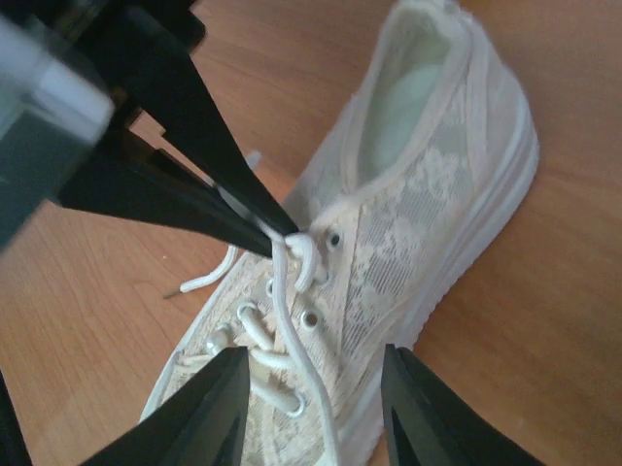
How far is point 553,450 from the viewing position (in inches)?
5.49

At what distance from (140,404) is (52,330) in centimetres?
10.8

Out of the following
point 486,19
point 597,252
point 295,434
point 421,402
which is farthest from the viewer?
point 486,19

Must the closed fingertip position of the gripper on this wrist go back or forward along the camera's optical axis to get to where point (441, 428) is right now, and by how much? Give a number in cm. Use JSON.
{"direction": "back", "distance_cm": 3.8}

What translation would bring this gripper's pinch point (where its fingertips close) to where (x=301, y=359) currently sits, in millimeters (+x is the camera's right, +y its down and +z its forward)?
(-4, 11, 38)

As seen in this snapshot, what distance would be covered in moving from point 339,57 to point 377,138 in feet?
0.421

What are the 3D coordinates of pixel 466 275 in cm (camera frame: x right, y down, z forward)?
(7.0, 2.0, 17.3)

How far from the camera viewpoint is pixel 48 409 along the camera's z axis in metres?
0.253

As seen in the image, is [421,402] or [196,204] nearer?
[421,402]

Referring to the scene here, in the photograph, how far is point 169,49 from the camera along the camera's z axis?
4.00 inches

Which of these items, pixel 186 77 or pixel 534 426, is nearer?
pixel 186 77

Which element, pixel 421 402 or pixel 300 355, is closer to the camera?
pixel 421 402

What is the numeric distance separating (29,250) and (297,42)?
0.284m

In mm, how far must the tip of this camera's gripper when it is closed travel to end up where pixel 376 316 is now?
40

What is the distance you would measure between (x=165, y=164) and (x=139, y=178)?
34 millimetres

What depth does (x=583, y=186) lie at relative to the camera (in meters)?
0.165

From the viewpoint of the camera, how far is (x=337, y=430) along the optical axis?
12.8cm

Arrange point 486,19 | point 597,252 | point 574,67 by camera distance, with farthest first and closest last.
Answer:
point 486,19, point 574,67, point 597,252

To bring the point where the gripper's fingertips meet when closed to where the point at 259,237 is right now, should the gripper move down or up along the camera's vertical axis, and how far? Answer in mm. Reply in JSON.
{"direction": "up", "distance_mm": 32}

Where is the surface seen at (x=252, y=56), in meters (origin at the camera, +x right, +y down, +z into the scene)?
(-0.045, -0.134, 0.289)

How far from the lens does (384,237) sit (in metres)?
0.130

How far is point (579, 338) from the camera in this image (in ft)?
0.483

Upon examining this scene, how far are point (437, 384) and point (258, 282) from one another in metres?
0.099

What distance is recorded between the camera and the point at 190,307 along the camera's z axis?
0.762 ft

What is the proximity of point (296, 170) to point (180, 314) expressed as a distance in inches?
4.49

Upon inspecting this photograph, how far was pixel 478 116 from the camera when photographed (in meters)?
0.126

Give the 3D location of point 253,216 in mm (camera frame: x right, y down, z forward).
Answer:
(-22, -6, 141)
